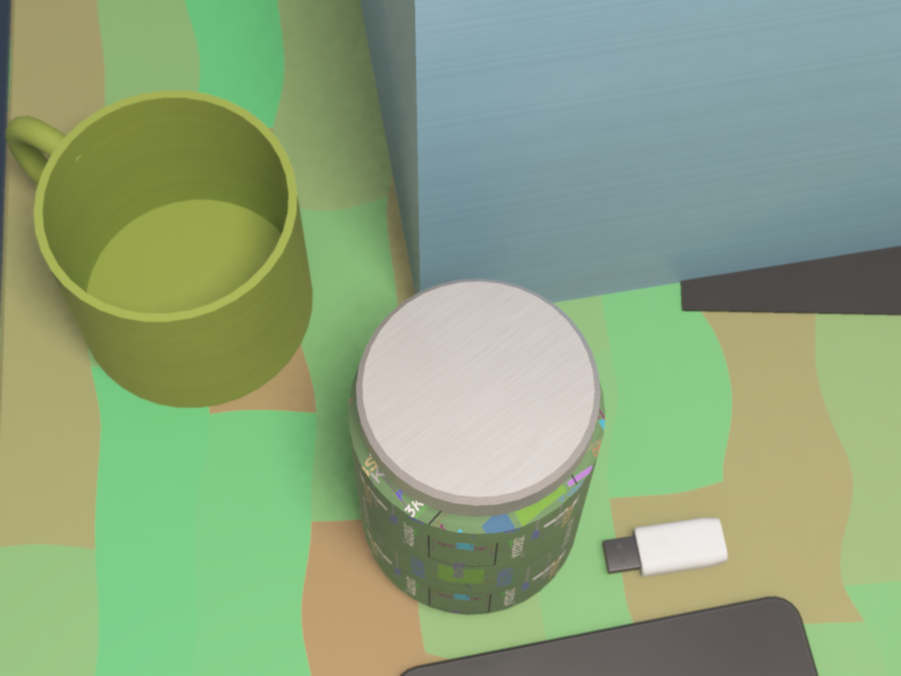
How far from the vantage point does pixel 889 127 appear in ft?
1.823

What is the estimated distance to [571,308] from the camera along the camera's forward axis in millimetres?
639

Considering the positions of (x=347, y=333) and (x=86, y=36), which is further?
(x=86, y=36)

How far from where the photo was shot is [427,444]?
482mm

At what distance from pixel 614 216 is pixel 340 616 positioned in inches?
6.90

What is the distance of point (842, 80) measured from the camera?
52.1 cm

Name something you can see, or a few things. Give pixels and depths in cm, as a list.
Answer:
- mug (173, 243): 64.4 cm

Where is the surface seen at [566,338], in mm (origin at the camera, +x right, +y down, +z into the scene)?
(35, 0, 496)

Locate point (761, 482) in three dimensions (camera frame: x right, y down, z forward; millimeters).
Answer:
(117, 55, 611)

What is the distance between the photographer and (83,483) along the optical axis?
0.608 meters

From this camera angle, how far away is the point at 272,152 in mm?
581

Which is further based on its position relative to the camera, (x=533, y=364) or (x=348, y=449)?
(x=348, y=449)

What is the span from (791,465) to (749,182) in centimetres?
11.3

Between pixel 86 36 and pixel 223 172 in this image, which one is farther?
pixel 86 36

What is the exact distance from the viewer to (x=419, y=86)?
479mm

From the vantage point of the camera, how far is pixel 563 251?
599 millimetres

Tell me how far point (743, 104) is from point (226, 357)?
0.668 ft

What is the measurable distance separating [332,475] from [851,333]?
0.211 meters
